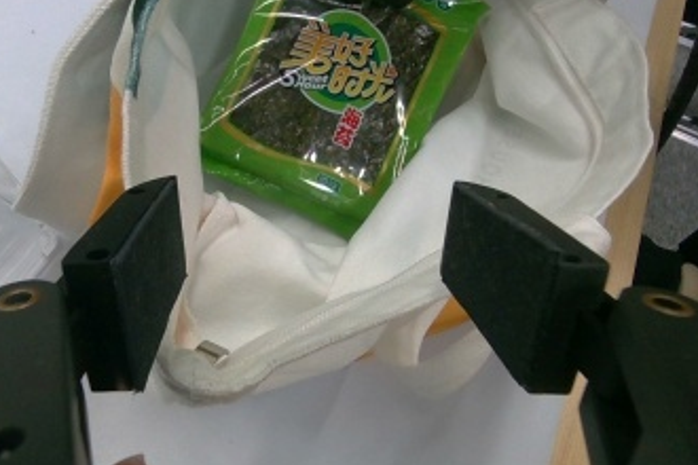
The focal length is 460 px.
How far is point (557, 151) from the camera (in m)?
0.223
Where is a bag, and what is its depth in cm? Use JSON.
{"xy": [536, 121], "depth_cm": 22.8}
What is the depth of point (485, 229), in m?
0.094
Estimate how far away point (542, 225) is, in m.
0.085
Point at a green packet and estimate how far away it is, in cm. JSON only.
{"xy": [318, 113], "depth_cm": 23.1}
